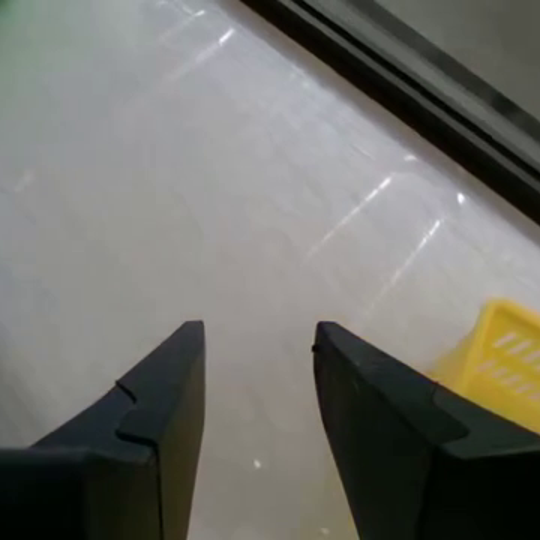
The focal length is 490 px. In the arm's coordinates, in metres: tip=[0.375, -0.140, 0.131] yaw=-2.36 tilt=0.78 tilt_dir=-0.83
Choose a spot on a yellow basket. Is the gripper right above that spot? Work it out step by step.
Yellow basket: pixel (522, 368)
Spot straight below the gripper: (235, 418)
Gap right in the image: about 0.131 m
Gap up in the image: about 0.020 m
Image right, in the arm's axes = (cos(yaw), sin(yaw)) = (cos(-2.36), sin(-2.36)) = (-0.710, -0.704)
Image up, in the arm's axes = (-sin(yaw), cos(yaw)) = (0.704, -0.710)
Move = gap right * image right + gap up * image up = 0.131 * (-0.710, -0.704) + 0.020 * (0.704, -0.710) = (-0.079, -0.106) m
Goal = tip + move = (0.375, -0.140) + (-0.079, -0.106) = (0.296, -0.246) m
Distance to move = sqrt((-0.079)^2 + (-0.106)^2) = 0.132 m
Lined up (within 0.02 m)? 0.132 >= 0.02, so no
